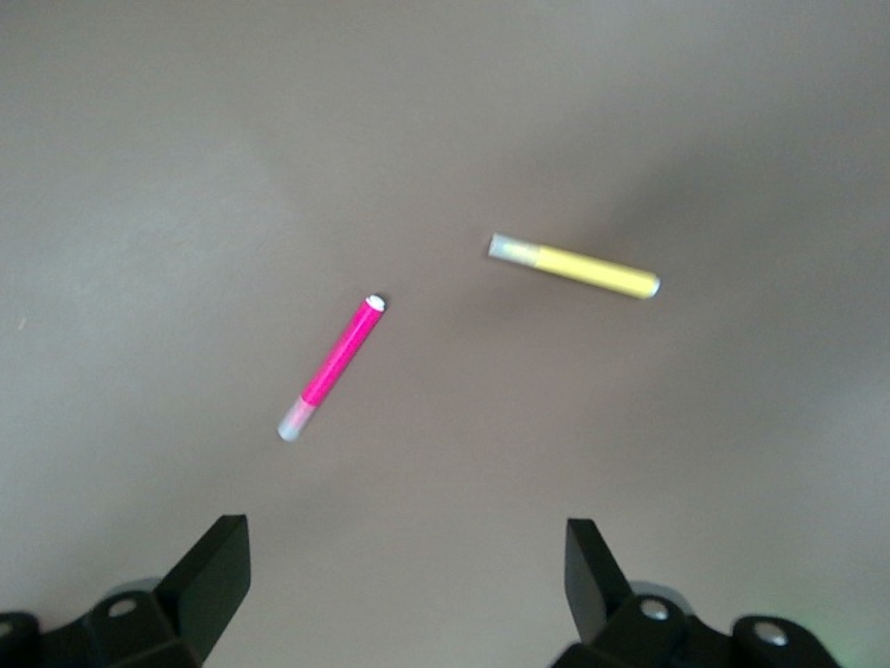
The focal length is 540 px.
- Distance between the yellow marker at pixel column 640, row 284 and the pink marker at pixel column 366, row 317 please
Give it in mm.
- 209 mm.
